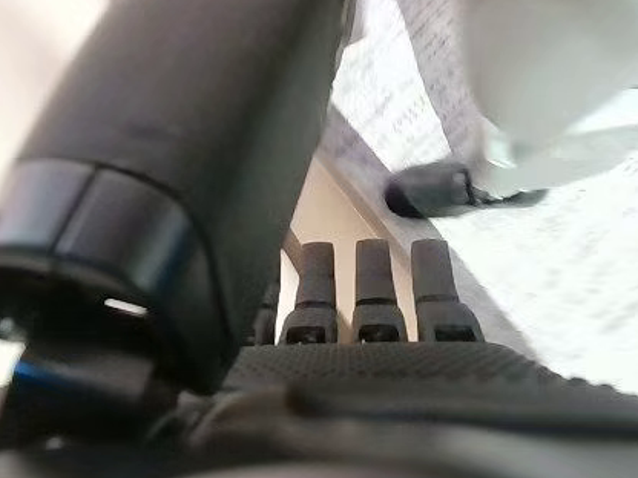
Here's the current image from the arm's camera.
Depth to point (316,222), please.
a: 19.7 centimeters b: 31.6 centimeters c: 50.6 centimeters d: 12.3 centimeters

c

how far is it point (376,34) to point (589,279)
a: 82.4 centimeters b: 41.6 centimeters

b

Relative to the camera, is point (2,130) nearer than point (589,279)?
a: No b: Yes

b

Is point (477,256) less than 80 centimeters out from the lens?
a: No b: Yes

b

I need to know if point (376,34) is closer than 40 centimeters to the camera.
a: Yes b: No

b

